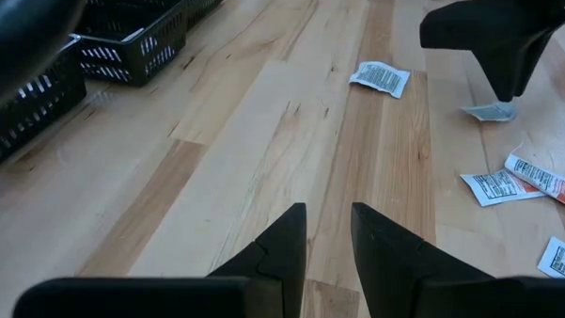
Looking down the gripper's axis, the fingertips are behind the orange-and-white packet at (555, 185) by 11.5 centimeters.
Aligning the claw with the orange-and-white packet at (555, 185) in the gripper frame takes 18.2 centimeters right and 3.7 centimeters down.
